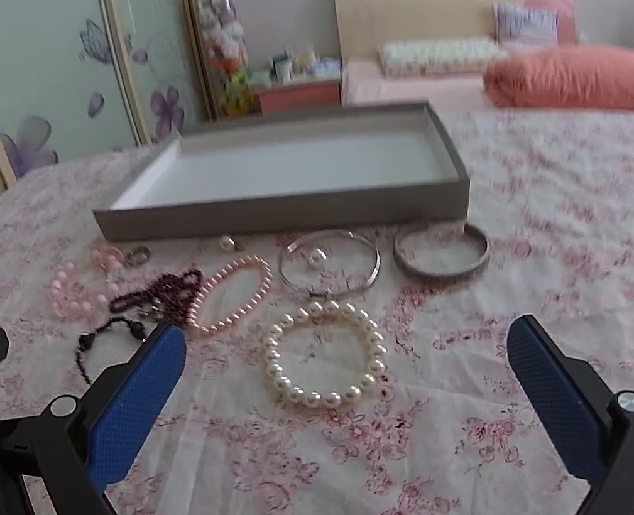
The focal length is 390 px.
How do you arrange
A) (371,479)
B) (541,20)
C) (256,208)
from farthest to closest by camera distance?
(541,20)
(256,208)
(371,479)

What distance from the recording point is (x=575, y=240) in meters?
0.239

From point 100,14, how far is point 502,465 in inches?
71.40

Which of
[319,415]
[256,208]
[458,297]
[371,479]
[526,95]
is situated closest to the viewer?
[371,479]

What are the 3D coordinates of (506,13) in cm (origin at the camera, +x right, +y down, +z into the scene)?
(105.8, -135.2, 166.9)

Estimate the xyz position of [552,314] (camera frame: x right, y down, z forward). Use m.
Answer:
(0.136, 0.038, 0.196)

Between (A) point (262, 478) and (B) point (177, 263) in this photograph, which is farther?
(B) point (177, 263)

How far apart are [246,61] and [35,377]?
2.229 meters

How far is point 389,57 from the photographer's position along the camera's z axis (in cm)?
172.9

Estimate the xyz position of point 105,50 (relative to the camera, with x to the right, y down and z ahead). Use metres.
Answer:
(-0.916, -0.831, 1.288)

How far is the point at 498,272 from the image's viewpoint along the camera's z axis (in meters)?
0.234

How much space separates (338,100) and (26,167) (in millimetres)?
1551

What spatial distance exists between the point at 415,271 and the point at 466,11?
2.236 metres

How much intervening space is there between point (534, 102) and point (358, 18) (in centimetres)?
134.1

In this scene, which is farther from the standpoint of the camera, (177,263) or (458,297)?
(177,263)

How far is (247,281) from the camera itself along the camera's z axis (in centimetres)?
26.9

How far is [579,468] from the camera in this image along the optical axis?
59mm

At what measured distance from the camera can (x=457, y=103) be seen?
53.32 inches

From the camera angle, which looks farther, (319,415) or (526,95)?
(526,95)

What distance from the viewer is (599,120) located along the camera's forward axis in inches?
15.88

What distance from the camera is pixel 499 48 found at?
1.664m

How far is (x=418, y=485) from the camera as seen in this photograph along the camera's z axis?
143mm

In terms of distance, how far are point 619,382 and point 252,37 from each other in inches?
96.31
